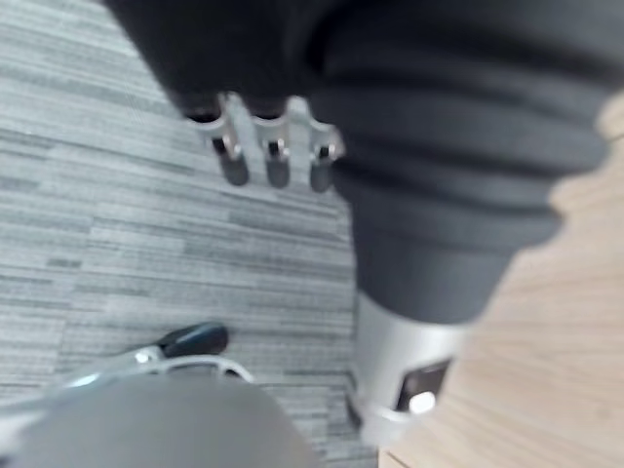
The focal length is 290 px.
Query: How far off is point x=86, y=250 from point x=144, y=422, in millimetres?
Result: 493 millimetres
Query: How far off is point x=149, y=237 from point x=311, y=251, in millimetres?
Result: 314 millimetres
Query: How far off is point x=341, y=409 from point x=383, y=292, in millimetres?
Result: 630 millimetres
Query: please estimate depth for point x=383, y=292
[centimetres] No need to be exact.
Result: 6 centimetres
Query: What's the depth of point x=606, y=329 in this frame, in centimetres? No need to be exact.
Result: 29 centimetres
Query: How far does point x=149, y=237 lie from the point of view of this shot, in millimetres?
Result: 548 millimetres
